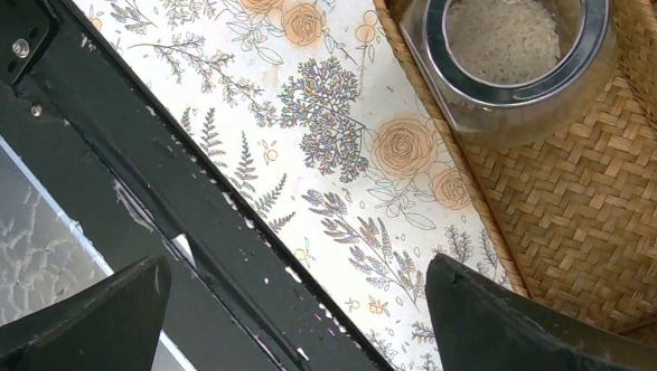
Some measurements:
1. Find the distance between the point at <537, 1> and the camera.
~27.7cm
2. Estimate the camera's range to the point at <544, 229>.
~30.1cm
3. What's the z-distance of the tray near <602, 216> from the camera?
~29.4cm
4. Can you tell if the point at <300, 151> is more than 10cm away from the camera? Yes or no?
yes
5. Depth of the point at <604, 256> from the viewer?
~29.5cm
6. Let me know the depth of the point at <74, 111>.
~37.4cm
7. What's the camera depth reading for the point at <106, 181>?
~37.1cm
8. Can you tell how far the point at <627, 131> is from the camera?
~28.5cm
